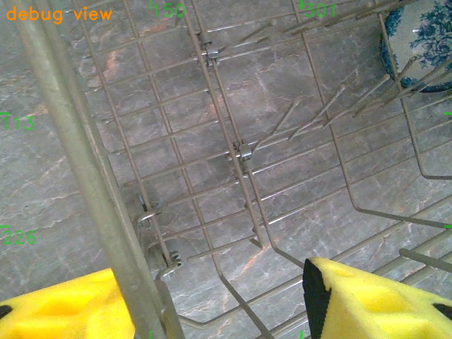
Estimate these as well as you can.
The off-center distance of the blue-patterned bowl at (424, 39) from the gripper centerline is 0.22 m right.
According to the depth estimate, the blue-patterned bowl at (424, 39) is 0.31 m from the camera.
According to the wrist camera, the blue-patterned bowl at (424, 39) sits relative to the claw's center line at 0.07 m up.
